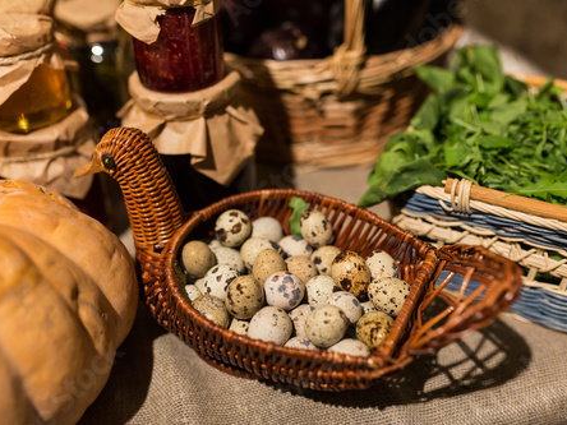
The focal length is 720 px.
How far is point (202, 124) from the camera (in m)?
0.605
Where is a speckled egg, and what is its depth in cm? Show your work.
Pixel: (271, 326)
Endpoints: (250, 323), (291, 327)
Size in the image = sqrt((291 - 250)^2 + (327 - 323)^2) = 41 px
Actual size ≈ 3.0 cm
Distance from the camera = focal length * actual size / size in the image = 720 * 3.0 / 41 = 52.7 cm
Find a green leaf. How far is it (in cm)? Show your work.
Pixel: (296, 215)
Endpoints: (295, 235), (298, 197)
Size in the image = sqrt((298 - 295)^2 + (235 - 197)^2) = 38 px
Actual size ≈ 3.4 cm
Distance from the camera = focal length * actual size / size in the image = 720 * 3.4 / 38 = 64.4 cm
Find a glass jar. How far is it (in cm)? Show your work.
Pixel: (181, 54)
Endpoints: (139, 78), (220, 31)
Size in the image = sqrt((220 - 139)^2 + (78 - 31)^2) = 94 px
Actual size ≈ 7.8 cm
Distance from the camera = focal length * actual size / size in the image = 720 * 7.8 / 94 = 59.7 cm
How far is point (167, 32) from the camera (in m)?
0.581
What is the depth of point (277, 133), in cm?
78.1
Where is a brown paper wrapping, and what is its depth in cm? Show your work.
Pixel: (198, 125)
Endpoints: (128, 102), (254, 144)
Size in the image = sqrt((254 - 128)^2 + (144 - 102)^2) = 133 px
Actual size ≈ 11.4 cm
Distance from the camera = focal length * actual size / size in the image = 720 * 11.4 / 133 = 61.7 cm
